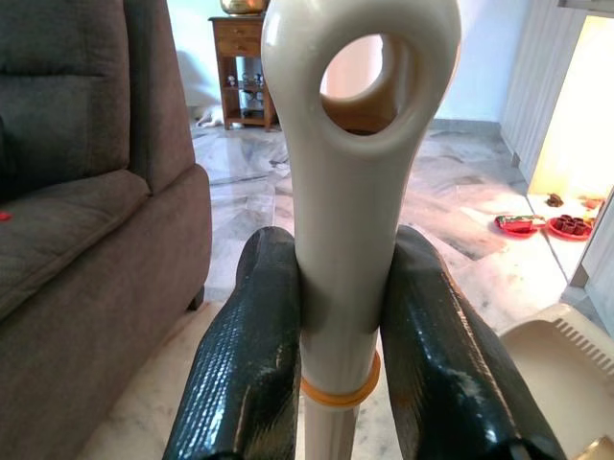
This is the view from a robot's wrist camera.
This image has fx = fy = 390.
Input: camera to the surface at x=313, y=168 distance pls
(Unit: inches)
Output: 2.6
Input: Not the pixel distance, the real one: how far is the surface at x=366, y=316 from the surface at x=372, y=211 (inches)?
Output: 1.1
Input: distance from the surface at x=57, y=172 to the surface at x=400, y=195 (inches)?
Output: 35.4
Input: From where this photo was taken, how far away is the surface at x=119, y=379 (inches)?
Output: 31.0
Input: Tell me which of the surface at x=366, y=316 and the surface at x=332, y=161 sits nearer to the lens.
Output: surface at x=332, y=161
